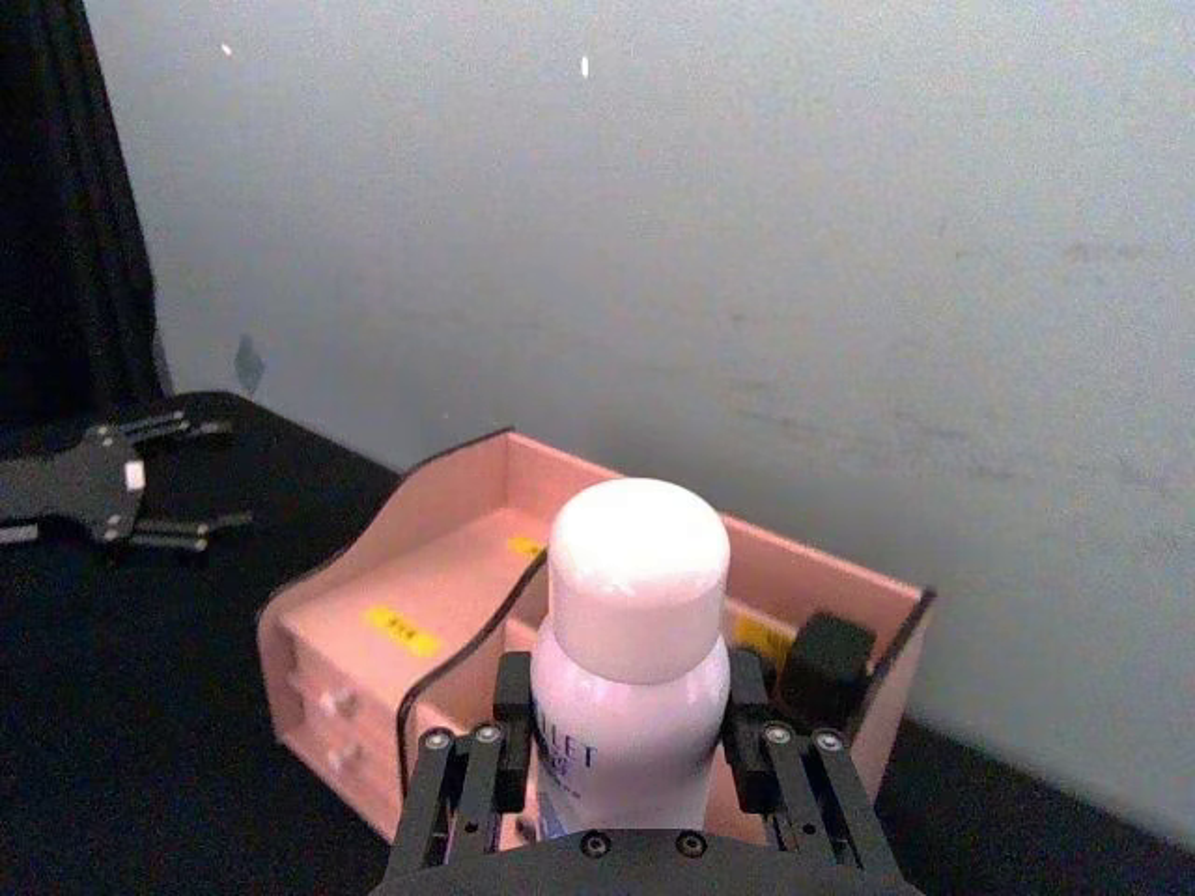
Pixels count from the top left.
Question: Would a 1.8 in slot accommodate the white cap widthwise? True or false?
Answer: true

